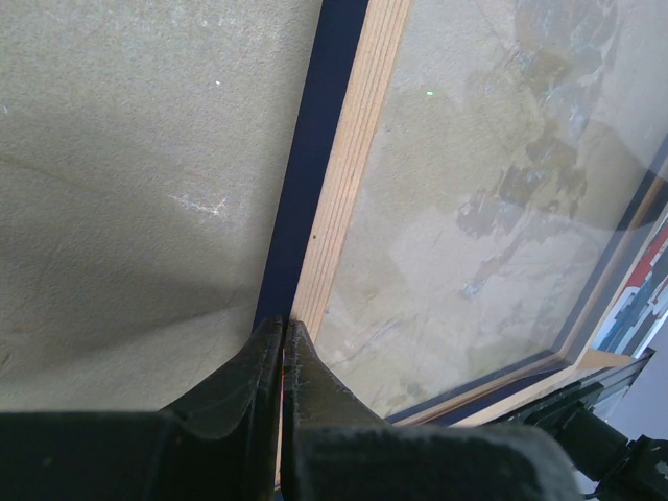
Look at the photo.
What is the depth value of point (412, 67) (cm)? about 15.4 cm
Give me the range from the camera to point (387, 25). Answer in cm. about 12.3 cm
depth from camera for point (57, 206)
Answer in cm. about 10.4 cm
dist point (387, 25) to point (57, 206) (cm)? about 9.8 cm
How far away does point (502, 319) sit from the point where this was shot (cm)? about 30.3 cm
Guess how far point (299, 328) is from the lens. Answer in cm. about 13.1 cm
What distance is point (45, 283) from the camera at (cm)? about 11.0 cm
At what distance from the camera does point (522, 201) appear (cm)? about 24.4 cm
